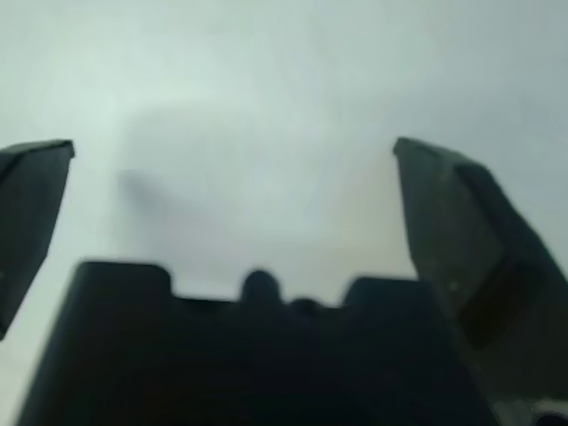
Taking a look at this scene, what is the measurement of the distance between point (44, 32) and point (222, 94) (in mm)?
66

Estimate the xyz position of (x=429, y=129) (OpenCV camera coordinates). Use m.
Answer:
(0.044, -0.026, 0.132)

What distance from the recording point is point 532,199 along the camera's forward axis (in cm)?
13.2

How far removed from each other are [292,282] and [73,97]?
9.5 centimetres

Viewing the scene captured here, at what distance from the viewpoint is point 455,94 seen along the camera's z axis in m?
0.13

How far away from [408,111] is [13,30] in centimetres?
13.6

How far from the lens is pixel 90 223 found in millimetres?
130

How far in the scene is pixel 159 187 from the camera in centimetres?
13.0

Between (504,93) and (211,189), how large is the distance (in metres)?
0.09

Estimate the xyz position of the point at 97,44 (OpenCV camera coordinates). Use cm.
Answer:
(-6.3, -5.7, 13.1)

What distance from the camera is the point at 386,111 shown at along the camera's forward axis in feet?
0.43

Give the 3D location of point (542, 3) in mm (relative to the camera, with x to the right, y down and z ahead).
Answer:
(77, -63, 131)

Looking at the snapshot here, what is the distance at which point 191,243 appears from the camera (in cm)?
13.0

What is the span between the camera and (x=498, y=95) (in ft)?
0.43

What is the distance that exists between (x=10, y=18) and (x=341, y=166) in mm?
125

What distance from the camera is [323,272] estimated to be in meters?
0.13

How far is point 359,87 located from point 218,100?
4.5 cm

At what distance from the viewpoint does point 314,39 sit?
13.2cm
